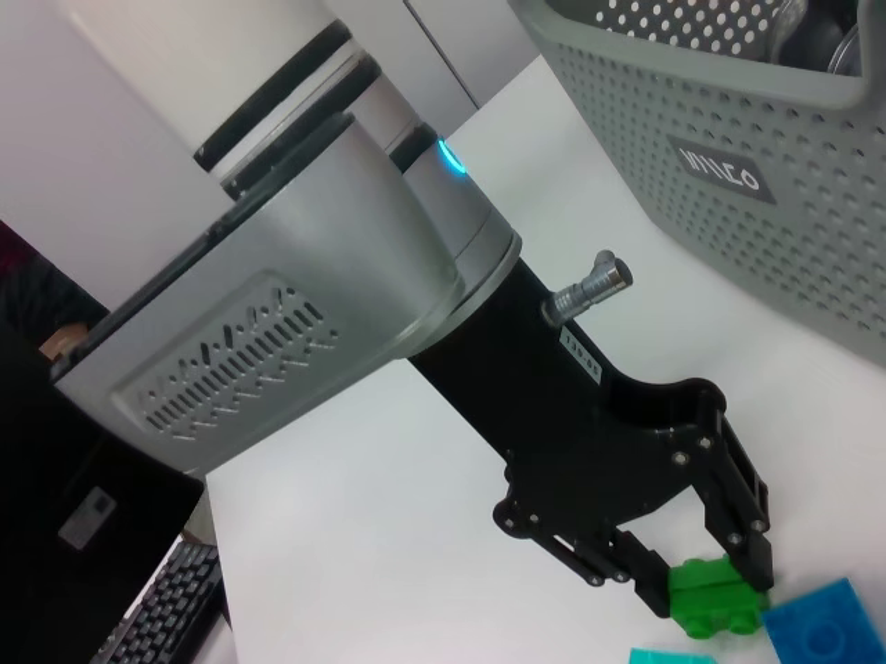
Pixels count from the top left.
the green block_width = 3 cm
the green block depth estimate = 30 cm
